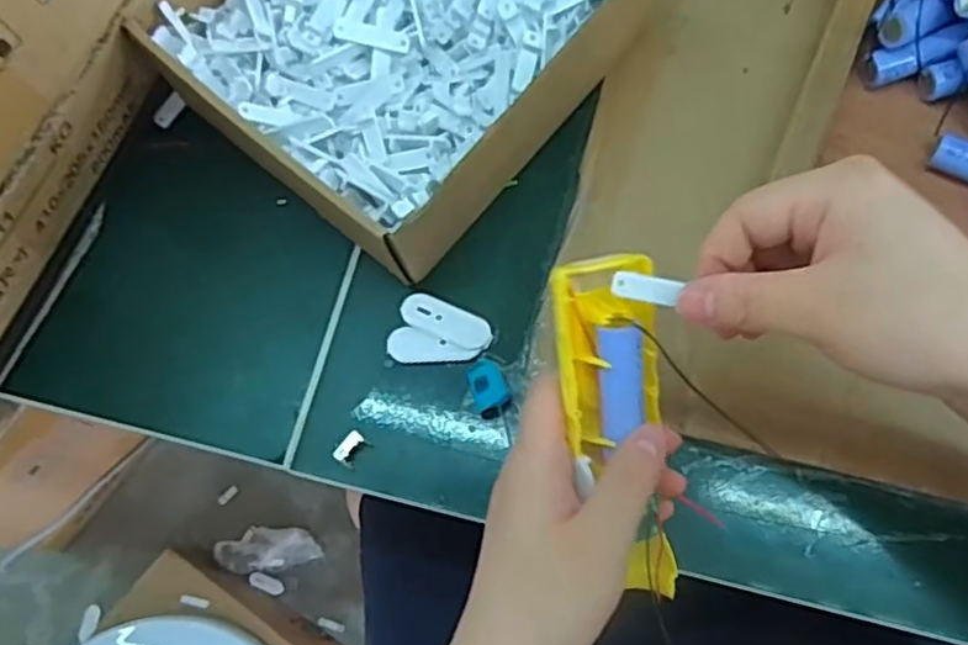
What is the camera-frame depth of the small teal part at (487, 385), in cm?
40.7
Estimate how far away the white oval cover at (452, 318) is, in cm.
41.7
